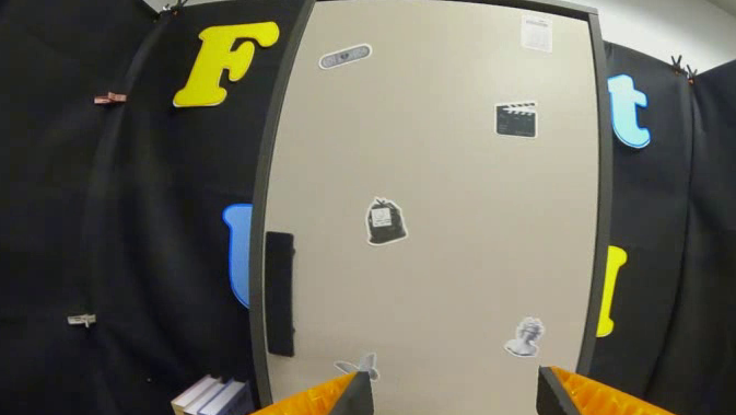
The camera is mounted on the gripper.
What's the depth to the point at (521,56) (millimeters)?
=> It's about 349 millimeters away.
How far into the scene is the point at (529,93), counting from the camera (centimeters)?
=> I'd say 34.6 centimeters.
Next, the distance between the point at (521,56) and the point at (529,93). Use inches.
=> I'd say 2.2 inches.
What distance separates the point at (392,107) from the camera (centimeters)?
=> About 36.5 centimeters.
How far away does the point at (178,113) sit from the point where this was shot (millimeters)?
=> The point at (178,113) sits about 923 millimeters away.
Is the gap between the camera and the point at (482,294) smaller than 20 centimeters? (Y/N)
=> N
